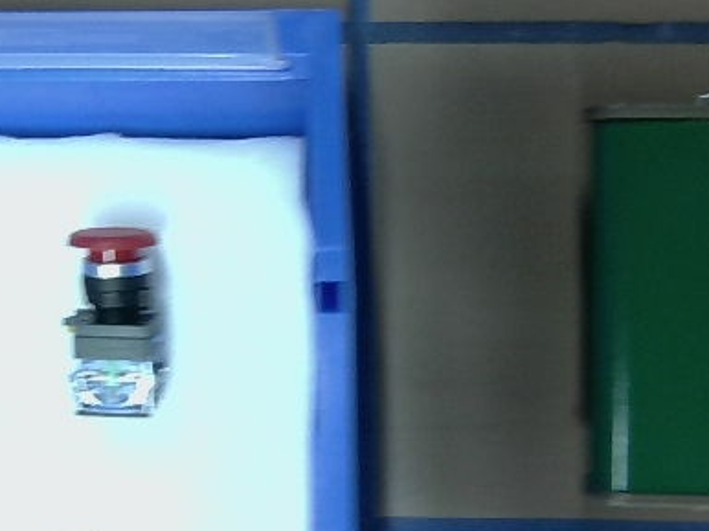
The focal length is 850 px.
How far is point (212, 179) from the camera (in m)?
0.372
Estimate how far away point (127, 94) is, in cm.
34.7
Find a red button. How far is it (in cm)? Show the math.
Position in the image: (109, 245)
Endpoints: (78, 246), (151, 246)
Span in the image = 151 - 78 = 73 px
Physical span ≈ 2.9 cm
Depth = focal length × physical span / span in the image = 850 × 2.9 / 73 = 33.8 cm
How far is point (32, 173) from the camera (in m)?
0.377
